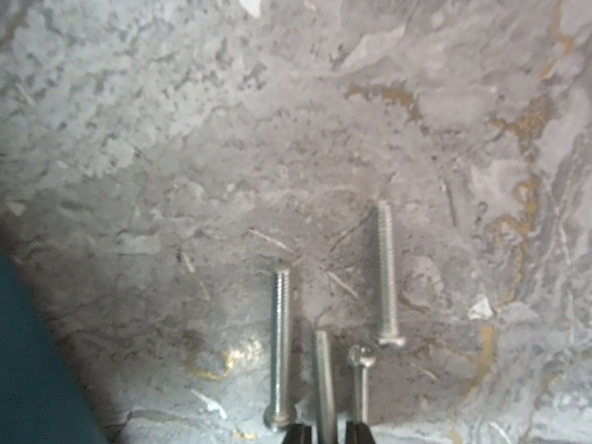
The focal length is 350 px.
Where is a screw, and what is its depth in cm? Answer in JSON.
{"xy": [280, 413], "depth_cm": 9.8}
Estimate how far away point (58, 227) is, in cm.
9.2
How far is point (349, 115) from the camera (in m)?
0.080
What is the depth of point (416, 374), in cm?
9.7
